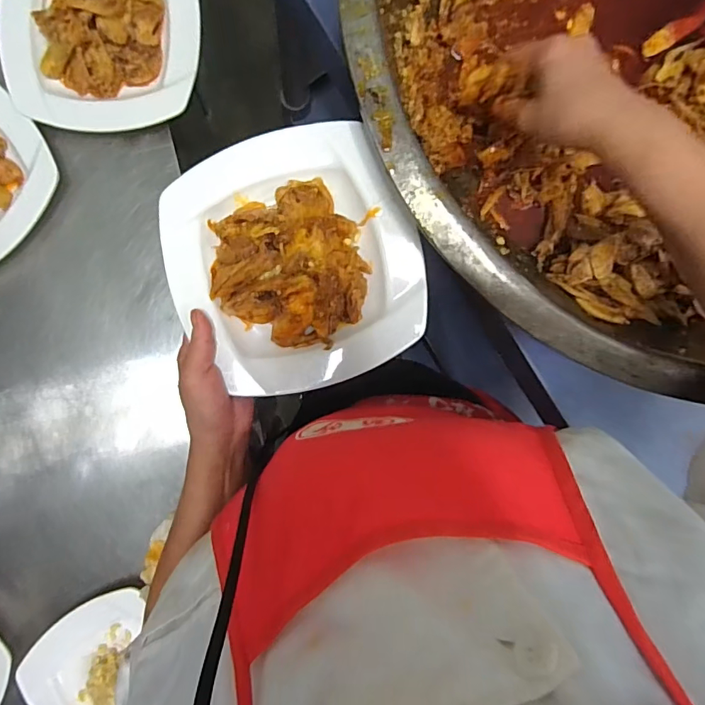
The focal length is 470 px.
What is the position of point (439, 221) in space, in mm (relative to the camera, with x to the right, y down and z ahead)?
(58, -93, 353)

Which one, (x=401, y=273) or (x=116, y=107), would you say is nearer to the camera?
(x=401, y=273)

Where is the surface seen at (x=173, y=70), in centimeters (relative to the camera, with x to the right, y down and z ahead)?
(-18.7, -29.0, 47.3)

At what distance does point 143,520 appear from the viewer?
0.510 meters

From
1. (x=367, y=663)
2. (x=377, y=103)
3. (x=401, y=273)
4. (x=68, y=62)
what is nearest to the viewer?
(x=367, y=663)

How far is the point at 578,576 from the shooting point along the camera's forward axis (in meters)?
0.211

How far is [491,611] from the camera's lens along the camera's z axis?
7.80 inches

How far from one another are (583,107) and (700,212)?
0.342 feet

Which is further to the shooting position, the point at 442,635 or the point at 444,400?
the point at 444,400

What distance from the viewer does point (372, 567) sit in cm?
21.8

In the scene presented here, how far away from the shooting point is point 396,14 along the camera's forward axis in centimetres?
43.8

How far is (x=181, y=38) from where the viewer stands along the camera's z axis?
0.472m

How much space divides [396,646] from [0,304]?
535 millimetres

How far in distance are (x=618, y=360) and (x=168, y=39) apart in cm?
51.3

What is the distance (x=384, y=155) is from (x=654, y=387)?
0.836ft

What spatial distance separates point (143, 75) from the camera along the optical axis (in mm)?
479

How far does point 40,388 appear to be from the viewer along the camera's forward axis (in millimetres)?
486

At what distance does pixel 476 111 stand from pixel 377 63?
7.11 inches

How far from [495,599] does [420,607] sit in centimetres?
3.0

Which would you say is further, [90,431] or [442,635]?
[90,431]

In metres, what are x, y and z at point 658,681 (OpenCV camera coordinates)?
(0.104, 0.115, 0.177)

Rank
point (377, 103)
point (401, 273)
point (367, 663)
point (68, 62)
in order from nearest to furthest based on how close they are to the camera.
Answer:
point (367, 663) → point (377, 103) → point (401, 273) → point (68, 62)

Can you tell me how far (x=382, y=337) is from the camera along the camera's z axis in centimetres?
39.8
